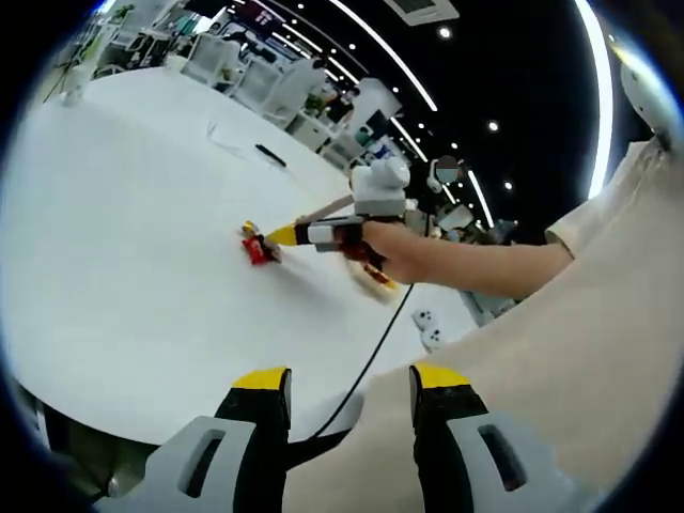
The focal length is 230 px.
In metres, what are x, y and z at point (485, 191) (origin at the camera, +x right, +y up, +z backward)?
(3.316, 1.652, -4.494)

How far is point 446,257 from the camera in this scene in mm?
255

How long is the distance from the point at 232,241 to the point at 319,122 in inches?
127.93

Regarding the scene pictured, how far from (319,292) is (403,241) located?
0.180 m

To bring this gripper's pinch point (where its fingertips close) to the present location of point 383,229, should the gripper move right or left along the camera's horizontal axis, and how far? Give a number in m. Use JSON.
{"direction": "right", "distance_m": 0.047}

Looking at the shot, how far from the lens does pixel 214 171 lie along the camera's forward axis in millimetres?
362

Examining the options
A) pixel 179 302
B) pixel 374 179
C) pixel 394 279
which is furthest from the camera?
pixel 394 279

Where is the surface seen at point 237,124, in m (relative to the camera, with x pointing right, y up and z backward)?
(-0.370, 0.465, -0.606)

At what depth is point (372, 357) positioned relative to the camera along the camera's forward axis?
1.202 ft

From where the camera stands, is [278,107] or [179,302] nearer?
[179,302]

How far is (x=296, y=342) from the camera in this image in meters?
0.274

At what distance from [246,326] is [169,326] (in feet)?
0.302

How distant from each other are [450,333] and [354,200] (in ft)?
2.465

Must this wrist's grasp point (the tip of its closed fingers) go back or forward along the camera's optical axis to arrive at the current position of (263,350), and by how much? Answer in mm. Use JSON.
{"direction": "forward", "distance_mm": 106}

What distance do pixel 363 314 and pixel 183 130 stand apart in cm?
57.9

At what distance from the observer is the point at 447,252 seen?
0.256 metres

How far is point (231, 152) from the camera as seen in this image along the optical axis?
0.458m

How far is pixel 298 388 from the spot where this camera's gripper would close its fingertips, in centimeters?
15.1

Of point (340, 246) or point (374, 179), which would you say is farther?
point (340, 246)

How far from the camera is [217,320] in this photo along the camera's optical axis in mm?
210

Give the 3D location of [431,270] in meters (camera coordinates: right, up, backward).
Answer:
(0.102, -0.012, -0.261)

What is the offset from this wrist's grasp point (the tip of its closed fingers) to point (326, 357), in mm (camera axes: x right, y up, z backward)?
(-25, -83, -169)

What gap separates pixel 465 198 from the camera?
4858mm

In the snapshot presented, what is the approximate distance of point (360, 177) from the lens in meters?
0.276

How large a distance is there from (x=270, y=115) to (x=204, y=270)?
5.852 ft

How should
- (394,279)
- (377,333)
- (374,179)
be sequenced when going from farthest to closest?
(377,333) → (394,279) → (374,179)

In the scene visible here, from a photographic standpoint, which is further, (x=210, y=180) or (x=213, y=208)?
(x=210, y=180)
